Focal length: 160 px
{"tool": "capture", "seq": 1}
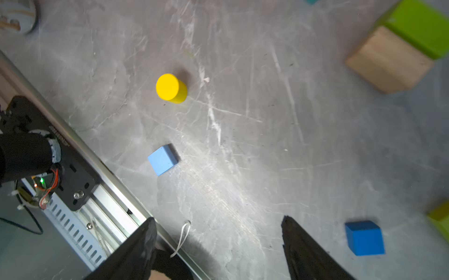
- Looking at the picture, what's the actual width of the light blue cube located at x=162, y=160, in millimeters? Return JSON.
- {"estimate_mm": 32}
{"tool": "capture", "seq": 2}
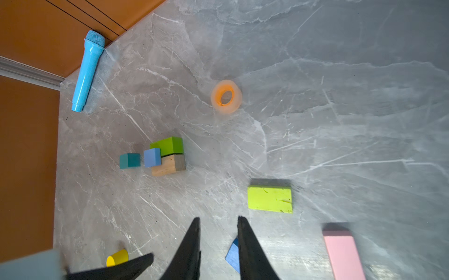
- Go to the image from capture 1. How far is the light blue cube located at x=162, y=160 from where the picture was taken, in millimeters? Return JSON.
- {"estimate_mm": 215}
